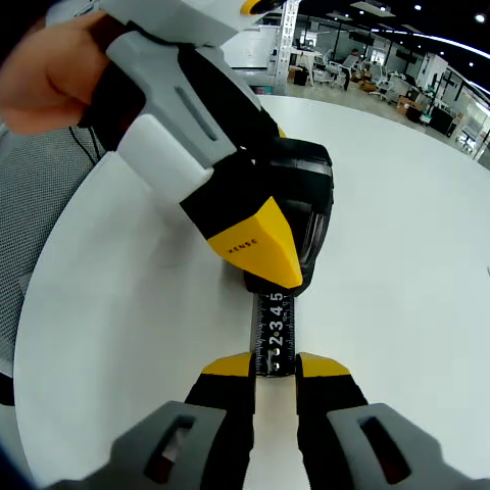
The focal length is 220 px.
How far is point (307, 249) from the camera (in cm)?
11.1
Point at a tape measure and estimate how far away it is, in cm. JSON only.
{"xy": [275, 329], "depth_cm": 12.1}
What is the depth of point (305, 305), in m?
0.147
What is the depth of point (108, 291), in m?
0.132
